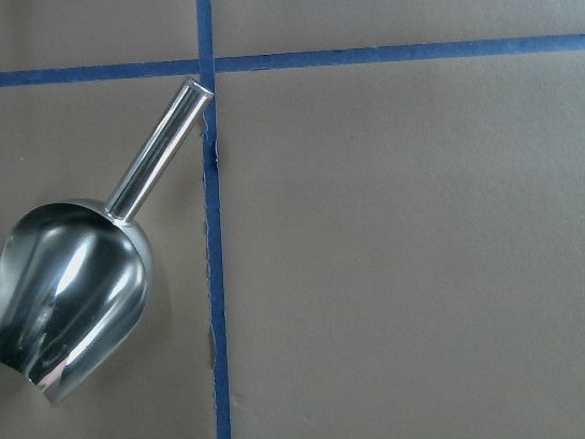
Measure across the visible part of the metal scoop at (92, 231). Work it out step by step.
Real size ≈ 7.5 cm
Edges: (31, 211), (150, 251)
Apparent size = √((150 - 31)² + (251 - 211)²) = 126 px
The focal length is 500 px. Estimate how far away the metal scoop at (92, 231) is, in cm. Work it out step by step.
Depth = focal length · real size / apparent size = 500 · 7.5 / 126 = 29.8 cm
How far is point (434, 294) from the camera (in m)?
0.33
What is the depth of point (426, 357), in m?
0.33
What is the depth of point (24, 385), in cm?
35.3
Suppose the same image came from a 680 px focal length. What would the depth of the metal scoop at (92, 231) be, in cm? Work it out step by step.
Depth = focal length · real size / apparent size = 680 · 7.5 / 126 = 40.5 cm
